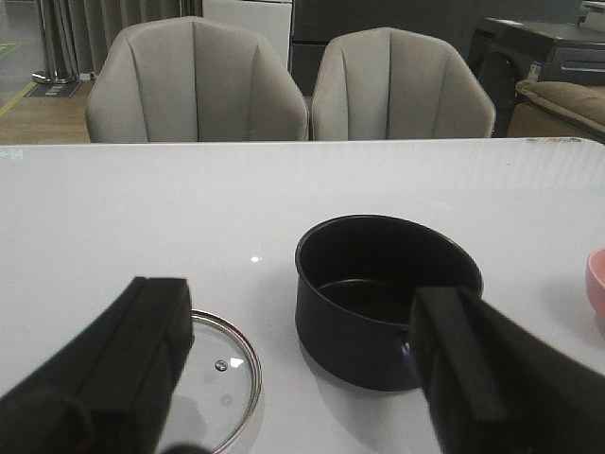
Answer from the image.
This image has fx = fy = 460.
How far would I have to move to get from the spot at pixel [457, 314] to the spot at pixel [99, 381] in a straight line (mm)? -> It comes to 70 millimeters.
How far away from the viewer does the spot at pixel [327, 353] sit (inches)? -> Around 16.0 inches.
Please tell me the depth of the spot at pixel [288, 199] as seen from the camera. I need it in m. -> Approximately 0.707 meters.
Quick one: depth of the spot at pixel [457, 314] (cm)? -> That's 9.9 centimeters.
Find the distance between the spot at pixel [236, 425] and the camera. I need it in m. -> Close to 0.376 meters.
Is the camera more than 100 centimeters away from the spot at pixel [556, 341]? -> no
